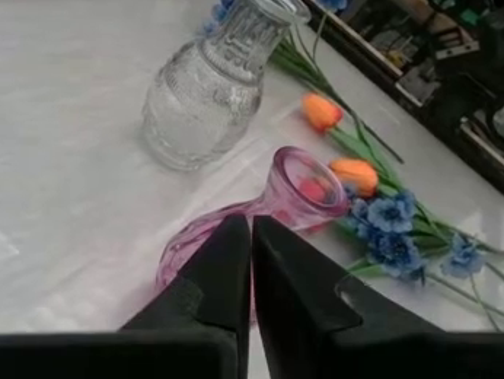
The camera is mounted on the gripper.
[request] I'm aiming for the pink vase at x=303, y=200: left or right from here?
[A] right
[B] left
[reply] [A]
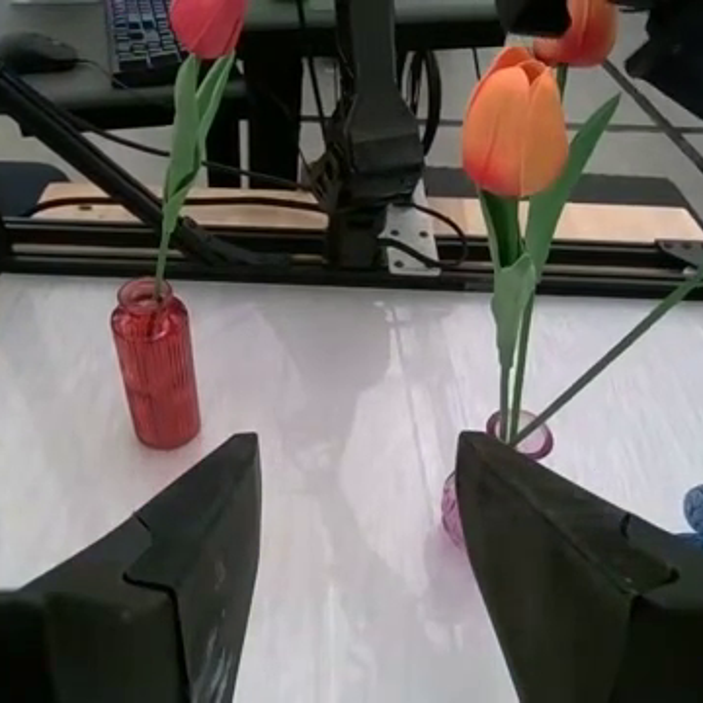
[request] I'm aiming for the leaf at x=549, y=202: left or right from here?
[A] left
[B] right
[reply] [B]
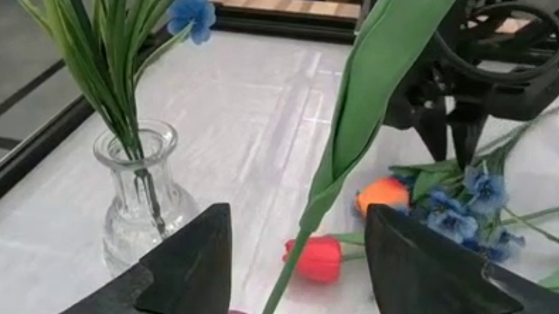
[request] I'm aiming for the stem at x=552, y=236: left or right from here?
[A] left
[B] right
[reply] [B]
